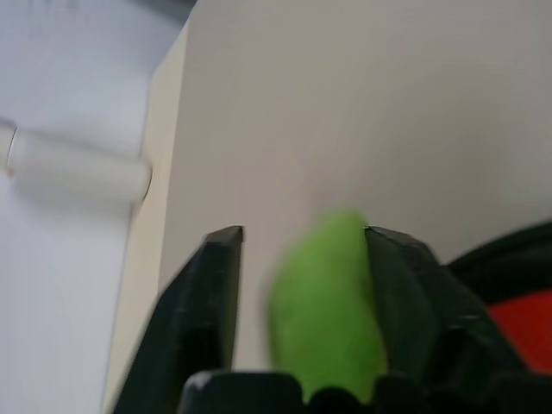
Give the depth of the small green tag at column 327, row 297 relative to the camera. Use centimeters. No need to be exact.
It's about 9 centimeters away.
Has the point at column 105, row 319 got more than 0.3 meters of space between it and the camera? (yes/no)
yes
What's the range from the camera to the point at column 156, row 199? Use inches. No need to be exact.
Estimated at 19 inches.
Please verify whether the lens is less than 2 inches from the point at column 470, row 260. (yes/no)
no
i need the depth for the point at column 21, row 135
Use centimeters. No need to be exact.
I'd estimate 49 centimeters.
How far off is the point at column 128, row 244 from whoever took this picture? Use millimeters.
Estimated at 557 millimeters.
